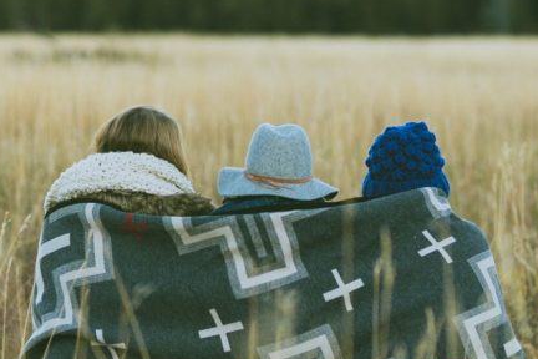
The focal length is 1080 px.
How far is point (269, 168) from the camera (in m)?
3.27
